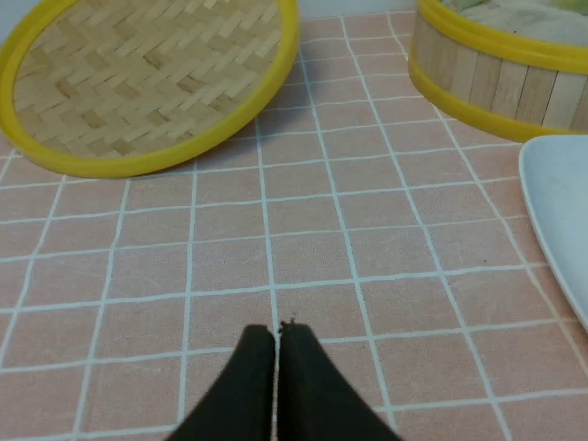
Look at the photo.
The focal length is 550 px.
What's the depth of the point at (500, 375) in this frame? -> 27 cm
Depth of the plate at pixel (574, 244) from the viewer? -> 33 cm
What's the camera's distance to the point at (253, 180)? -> 39 cm
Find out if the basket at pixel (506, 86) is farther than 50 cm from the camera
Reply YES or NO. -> NO
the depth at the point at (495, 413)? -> 25 cm
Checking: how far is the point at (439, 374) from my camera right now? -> 27 cm
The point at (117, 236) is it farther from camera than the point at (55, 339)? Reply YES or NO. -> YES
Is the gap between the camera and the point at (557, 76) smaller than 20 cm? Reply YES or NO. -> NO
